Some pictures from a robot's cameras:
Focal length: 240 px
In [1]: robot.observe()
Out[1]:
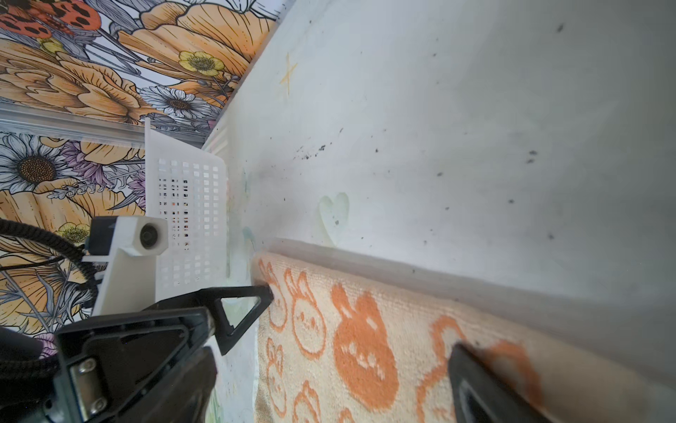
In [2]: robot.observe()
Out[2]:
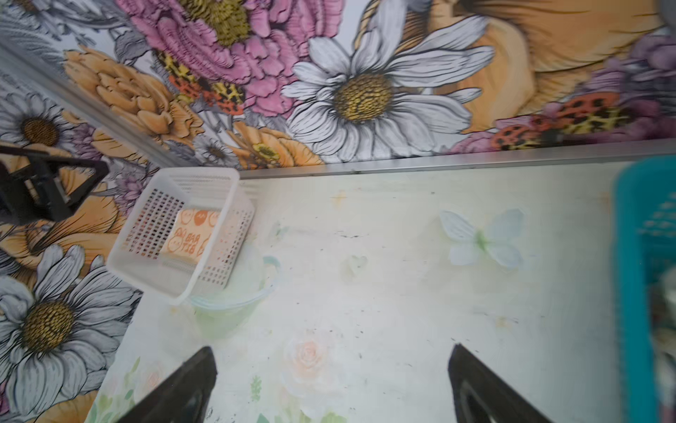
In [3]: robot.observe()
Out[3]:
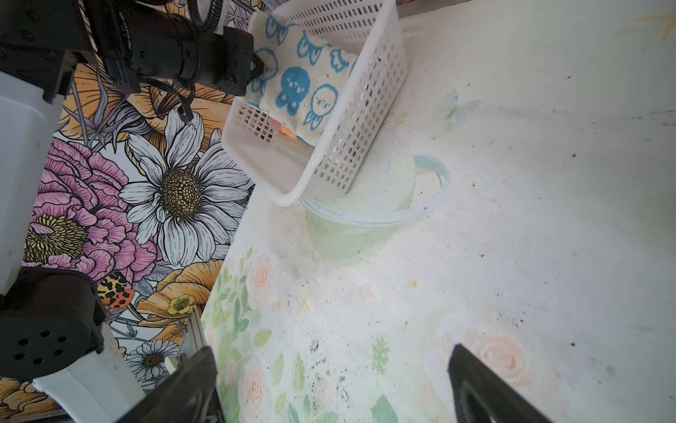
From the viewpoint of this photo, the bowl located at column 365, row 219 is 31.9 cm away.
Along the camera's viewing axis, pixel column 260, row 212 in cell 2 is 55.8 cm out.
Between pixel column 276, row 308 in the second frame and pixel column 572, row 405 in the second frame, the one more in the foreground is pixel column 572, row 405 in the second frame.
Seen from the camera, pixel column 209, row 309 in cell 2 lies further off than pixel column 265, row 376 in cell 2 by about 11.1 cm.
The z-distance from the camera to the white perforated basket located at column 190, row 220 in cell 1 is 33.8 cm.
